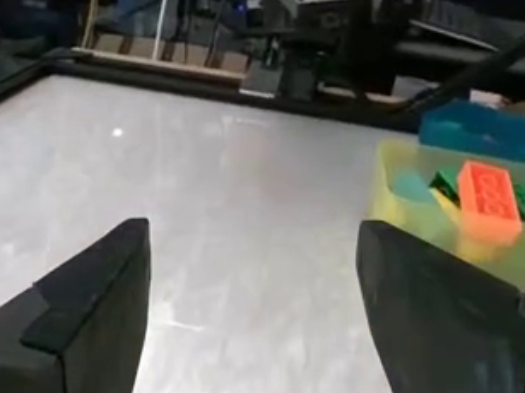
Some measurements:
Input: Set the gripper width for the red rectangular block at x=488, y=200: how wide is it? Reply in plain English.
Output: Looks like 42 mm.
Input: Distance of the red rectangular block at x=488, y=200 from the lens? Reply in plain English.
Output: 412 mm.
